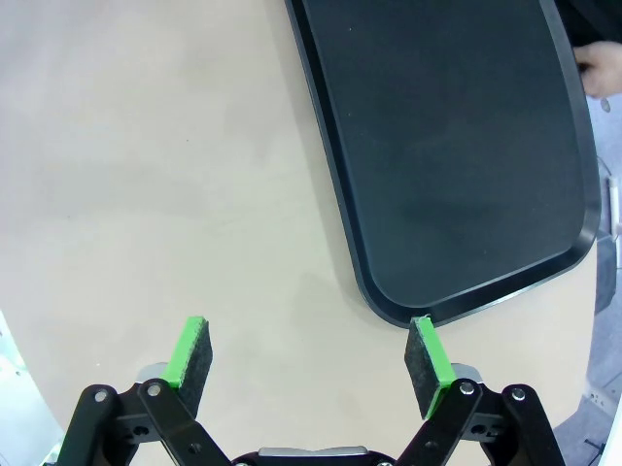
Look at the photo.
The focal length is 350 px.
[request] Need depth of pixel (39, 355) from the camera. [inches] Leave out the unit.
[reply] 9.7
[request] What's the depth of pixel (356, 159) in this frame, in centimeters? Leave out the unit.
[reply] 24.4
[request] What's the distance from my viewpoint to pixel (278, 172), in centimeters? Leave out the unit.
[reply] 24.3
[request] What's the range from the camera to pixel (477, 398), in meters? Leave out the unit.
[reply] 0.082
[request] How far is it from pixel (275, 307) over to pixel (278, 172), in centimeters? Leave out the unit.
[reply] 10.0
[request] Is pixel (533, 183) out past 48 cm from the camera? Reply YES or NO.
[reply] NO.
